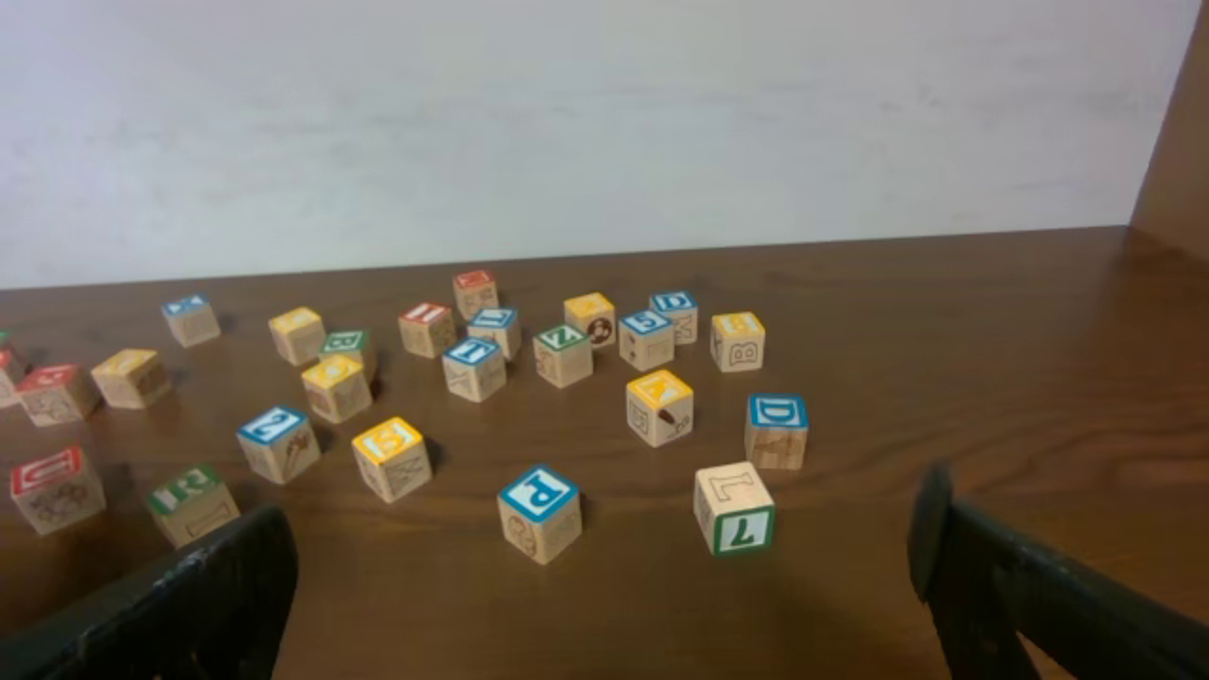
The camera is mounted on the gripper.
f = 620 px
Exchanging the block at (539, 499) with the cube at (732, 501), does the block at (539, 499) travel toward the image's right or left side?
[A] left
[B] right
B
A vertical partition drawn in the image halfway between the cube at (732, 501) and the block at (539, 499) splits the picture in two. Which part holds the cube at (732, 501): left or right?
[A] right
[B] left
A
